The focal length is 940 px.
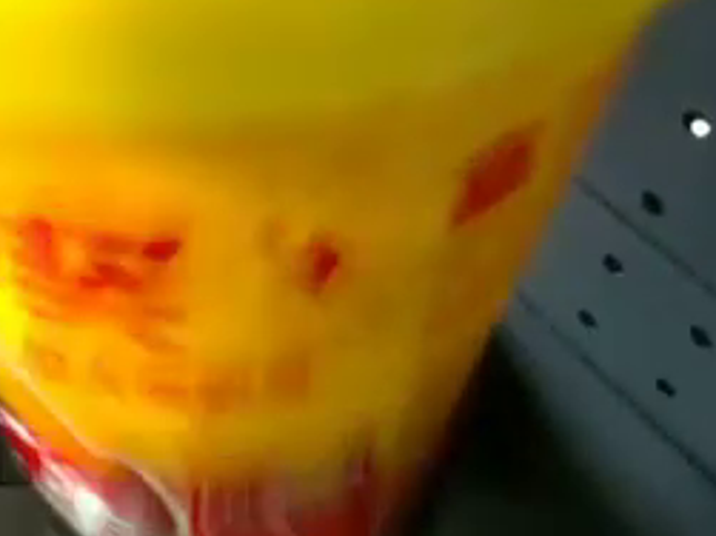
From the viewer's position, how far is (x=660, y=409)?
25.5 cm

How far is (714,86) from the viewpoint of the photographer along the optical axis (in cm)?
19.8

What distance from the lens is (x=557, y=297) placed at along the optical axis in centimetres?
26.6

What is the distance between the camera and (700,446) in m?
0.250

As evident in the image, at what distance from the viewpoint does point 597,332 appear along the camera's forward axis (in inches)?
10.25
